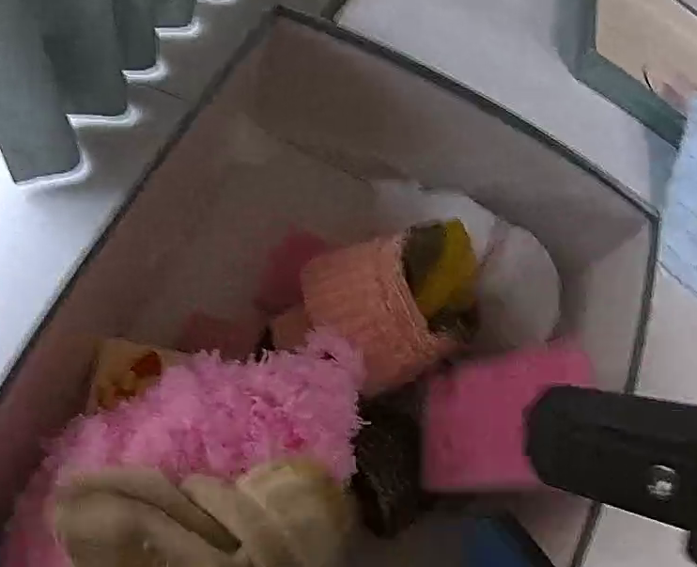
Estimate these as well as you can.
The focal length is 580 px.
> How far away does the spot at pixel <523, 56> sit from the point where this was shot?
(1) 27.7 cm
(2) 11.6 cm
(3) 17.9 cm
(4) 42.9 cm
(4)
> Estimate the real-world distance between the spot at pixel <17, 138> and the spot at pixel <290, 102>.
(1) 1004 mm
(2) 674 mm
(2)
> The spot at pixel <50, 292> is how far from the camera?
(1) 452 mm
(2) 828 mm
(2)
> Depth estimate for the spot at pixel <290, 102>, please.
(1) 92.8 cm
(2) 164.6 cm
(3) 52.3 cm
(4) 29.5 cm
(4)
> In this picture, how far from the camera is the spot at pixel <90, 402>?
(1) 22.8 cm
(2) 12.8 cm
(1)
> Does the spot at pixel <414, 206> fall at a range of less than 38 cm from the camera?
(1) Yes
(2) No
(1)
